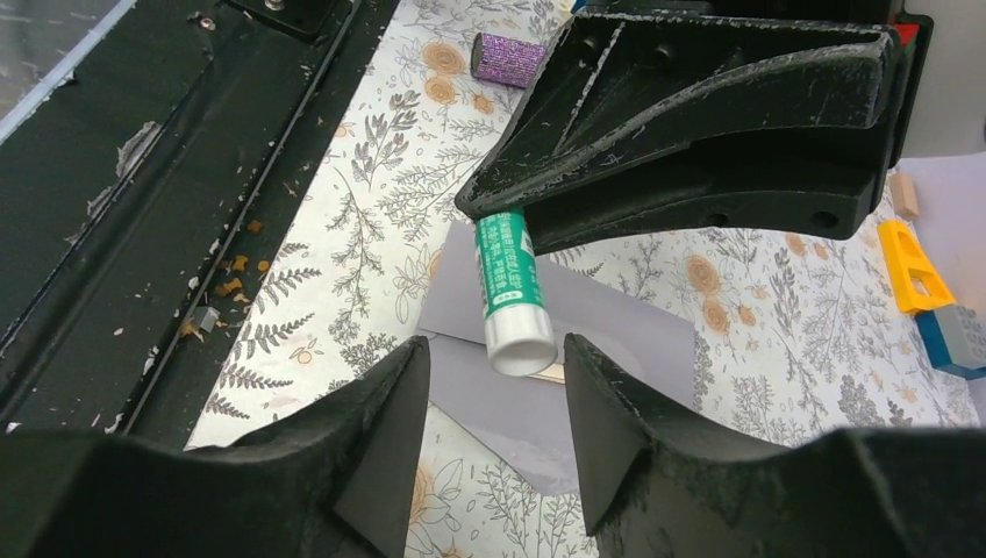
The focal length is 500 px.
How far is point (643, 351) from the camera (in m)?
0.391
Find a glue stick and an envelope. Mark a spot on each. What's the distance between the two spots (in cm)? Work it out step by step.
Glue stick: at (522, 349), depth ≈ 13.8 cm
Envelope: at (512, 409), depth ≈ 32.6 cm
Offset in the image plane ≈ 6.3 cm
Depth offset = 32.6 − 13.8 = 18.8 cm
Straight-line distance = √(offset in the image plane² + depth offset²) = √(6.3² + 18.8²) = 19.8 cm
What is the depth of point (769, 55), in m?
0.135
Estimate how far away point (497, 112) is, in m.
0.445
